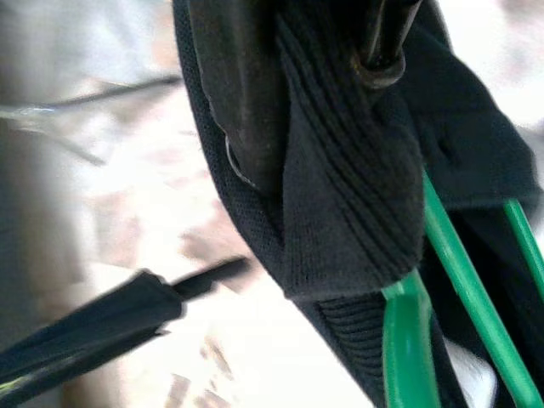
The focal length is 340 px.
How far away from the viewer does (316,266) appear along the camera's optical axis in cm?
6.3

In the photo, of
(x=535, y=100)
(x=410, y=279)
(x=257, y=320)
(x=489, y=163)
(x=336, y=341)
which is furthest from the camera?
(x=257, y=320)

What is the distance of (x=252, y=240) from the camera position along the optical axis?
91mm

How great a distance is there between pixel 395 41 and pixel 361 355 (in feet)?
0.212

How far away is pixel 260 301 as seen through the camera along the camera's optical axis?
892 millimetres

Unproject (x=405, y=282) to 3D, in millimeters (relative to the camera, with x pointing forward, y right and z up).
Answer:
(64, 26, -14)

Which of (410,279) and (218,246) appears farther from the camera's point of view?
(218,246)

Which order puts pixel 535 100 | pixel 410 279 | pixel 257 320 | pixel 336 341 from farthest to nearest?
pixel 257 320
pixel 535 100
pixel 336 341
pixel 410 279

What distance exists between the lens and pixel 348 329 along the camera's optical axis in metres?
0.079

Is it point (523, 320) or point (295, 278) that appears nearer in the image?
point (295, 278)

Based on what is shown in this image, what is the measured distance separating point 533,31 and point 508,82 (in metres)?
0.090

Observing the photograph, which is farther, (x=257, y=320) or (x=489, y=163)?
(x=257, y=320)

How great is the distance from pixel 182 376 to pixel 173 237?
0.441 metres

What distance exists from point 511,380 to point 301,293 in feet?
0.289

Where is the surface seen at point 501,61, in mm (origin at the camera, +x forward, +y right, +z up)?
(627, 435, 277)

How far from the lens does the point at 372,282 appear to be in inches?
2.44

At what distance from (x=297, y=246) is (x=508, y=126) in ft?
0.386

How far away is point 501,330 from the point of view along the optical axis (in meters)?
0.099

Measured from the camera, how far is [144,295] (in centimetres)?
49.4

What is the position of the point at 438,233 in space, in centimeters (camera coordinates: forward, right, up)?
(9.5, 4.8, -0.7)

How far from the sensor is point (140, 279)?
1.653ft

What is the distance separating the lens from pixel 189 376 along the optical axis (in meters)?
1.038

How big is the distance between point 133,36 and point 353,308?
116.5cm
